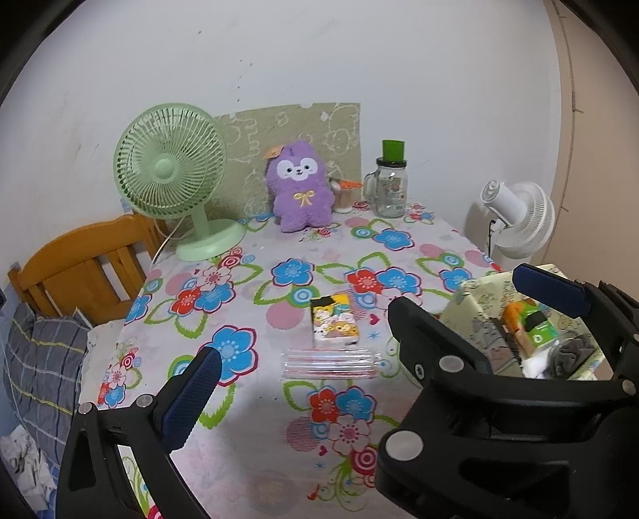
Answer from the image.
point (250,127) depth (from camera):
49 cm.
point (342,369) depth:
26 cm.
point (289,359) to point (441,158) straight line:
72 cm.
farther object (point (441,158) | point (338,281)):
Point (441,158).
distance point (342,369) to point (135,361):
29 cm.
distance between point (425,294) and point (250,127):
53 cm.
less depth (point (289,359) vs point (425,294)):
Point (289,359).
